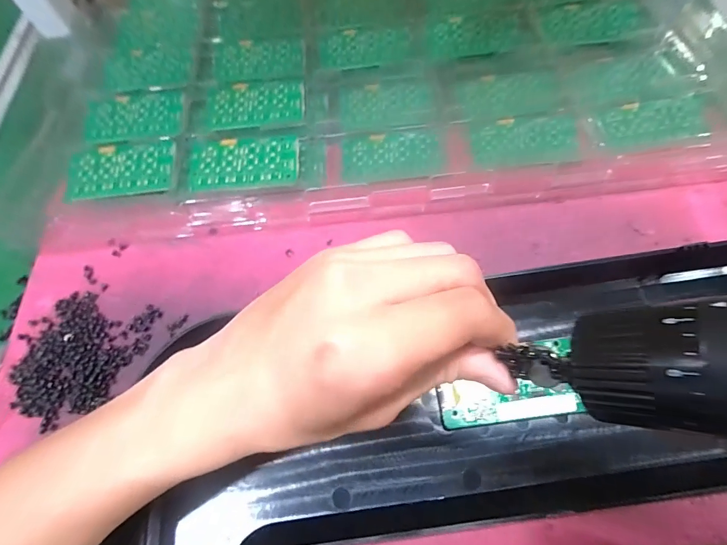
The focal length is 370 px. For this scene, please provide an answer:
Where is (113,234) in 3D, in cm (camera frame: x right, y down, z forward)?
(-21.3, -3.2, 31.8)

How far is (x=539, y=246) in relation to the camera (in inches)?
11.80

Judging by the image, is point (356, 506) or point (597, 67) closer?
point (356, 506)

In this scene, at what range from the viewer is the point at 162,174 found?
31.8 cm

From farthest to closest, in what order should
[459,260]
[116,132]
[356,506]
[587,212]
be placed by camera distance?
[116,132]
[587,212]
[356,506]
[459,260]

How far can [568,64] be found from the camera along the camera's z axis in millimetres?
364

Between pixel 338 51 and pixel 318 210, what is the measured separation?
0.190m

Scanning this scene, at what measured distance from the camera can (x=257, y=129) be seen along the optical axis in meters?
0.330

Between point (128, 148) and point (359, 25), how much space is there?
265mm

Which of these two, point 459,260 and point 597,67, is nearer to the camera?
point 459,260

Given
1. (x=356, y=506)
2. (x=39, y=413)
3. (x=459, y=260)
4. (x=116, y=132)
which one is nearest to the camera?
(x=459, y=260)

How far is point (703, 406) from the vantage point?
8.5cm

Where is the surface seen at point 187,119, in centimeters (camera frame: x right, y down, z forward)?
(-16.4, -14.3, 34.9)

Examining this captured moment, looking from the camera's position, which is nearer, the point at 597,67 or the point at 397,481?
the point at 397,481

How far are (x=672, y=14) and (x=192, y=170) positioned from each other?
0.504 metres

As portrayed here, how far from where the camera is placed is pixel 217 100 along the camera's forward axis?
14.03 inches

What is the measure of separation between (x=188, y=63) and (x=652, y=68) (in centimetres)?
46.0

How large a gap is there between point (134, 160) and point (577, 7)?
0.461m

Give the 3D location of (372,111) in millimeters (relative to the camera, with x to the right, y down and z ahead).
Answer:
(9, -158, 365)

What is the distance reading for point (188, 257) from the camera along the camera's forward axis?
312mm

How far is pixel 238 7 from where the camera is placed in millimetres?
426

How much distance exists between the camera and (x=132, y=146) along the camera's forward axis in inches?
12.92

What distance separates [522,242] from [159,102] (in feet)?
1.159
